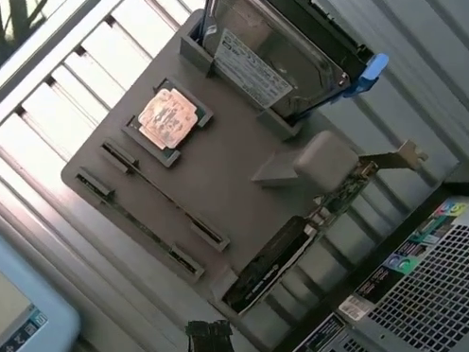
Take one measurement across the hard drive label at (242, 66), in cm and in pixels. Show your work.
Physical span: about 6.2 cm
Opposite edges: (218, 45), (279, 99)
Span in pixels = sqrt((279 - 218)^2 + (99 - 45)^2) = 81 px
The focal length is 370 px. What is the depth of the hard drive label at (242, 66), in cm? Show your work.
Distance = focal length * physical span / span in pixels = 370 * 6.2 / 81 = 28.3 cm
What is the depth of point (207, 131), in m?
0.347
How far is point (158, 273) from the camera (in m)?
0.361
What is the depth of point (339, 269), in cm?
37.3
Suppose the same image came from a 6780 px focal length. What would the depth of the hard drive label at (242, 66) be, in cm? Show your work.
Distance = focal length * physical span / span in pixels = 6780 * 6.2 / 81 = 519.0 cm
